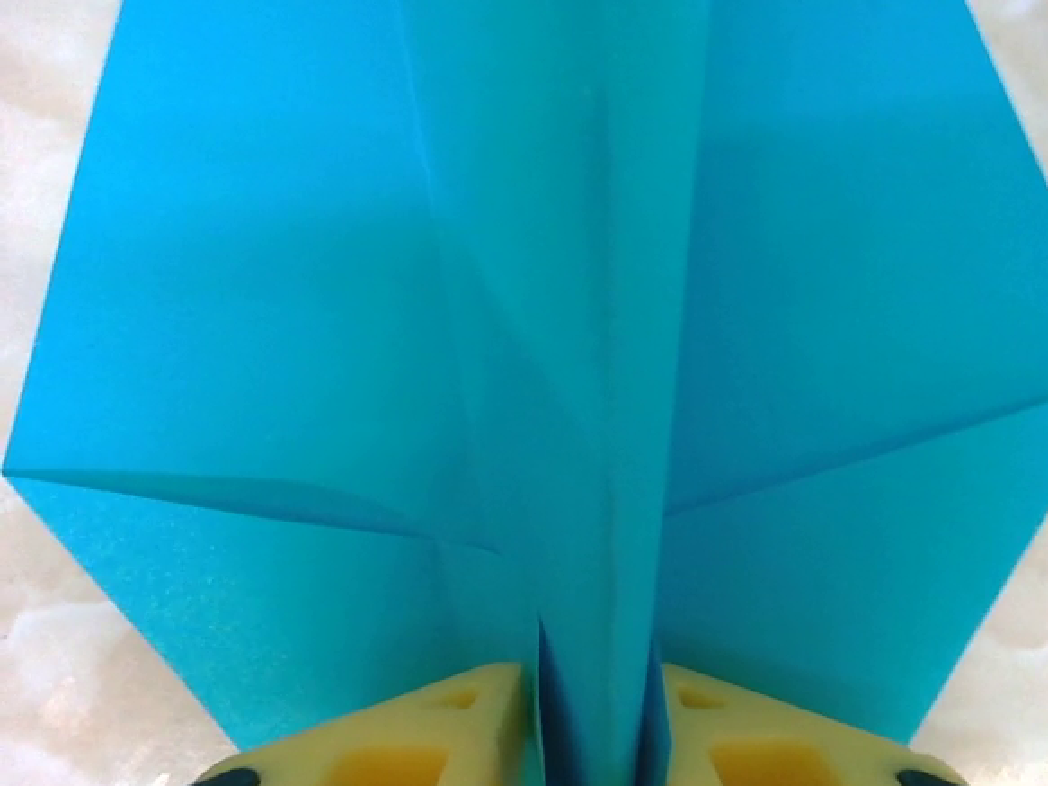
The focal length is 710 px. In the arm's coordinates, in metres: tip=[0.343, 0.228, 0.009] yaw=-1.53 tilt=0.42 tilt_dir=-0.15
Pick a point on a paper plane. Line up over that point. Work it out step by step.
Paper plane: pixel (576, 312)
Spot straight below the gripper: (580, 695)
Error right in the image ≈ 0.000 m
Error up in the image ≈ 0.050 m
Image right, in the arm's axes = (cos(yaw), sin(yaw)) = (cos(-1.53), sin(-1.53)) = (0.041, -0.999)
Image up, in the arm's axes = (-sin(yaw), cos(yaw)) = (0.999, 0.041)
Move = error right * image right + error up * image up = 0.000 * (0.041, -0.999) + 0.050 * (0.999, 0.041) = (0.050, 0.002) m
New position = tip + move = (0.343, 0.228) + (0.050, 0.002) = (0.393, 0.230) m
Length of the move = sqrt(0.050^2 + 0.002^2) = 0.050 m
Lined up already (within 0.02 m)? 0.050 >= 0.02, so no
